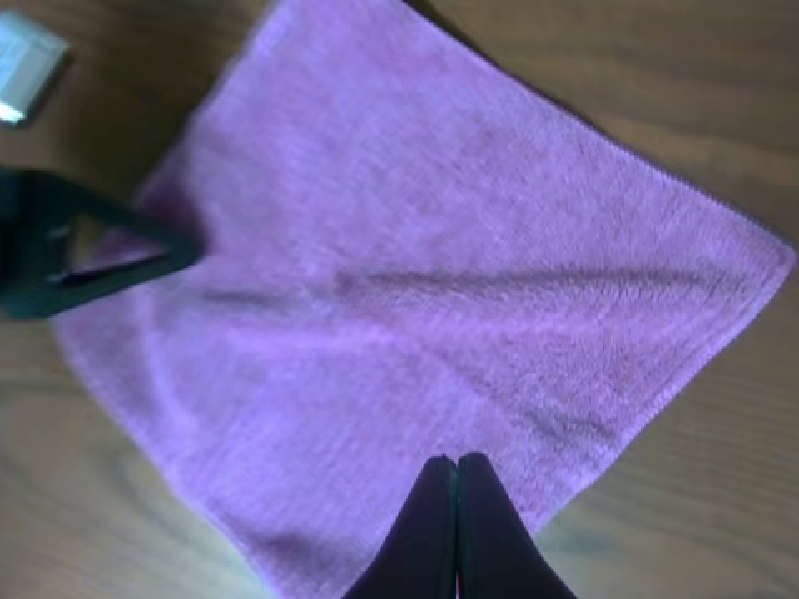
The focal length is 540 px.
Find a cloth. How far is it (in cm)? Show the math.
Location: (420, 316)
Endpoints: (239, 548), (555, 106)
Span in pixels = √((555 - 239)² + (548 - 106)²) = 543 px
Physical span ≈ 29.3 cm
Depth = focal length · physical span / span in pixels = 540 · 29.3 / 543 = 29.1 cm
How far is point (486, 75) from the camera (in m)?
0.270
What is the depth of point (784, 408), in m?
0.243
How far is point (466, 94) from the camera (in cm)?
27.2
